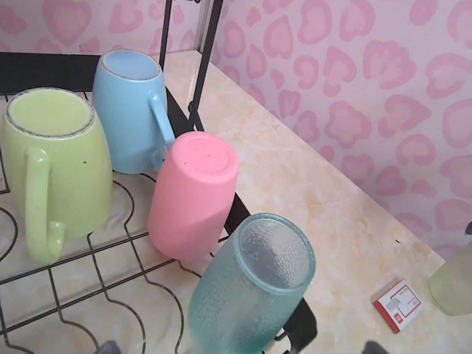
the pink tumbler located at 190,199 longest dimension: 12 centimetres
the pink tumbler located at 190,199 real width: 7 centimetres
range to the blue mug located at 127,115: 28 centimetres
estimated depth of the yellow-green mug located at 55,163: 20 centimetres
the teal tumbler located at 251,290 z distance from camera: 17 centimetres
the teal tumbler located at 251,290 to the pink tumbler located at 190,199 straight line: 9 centimetres
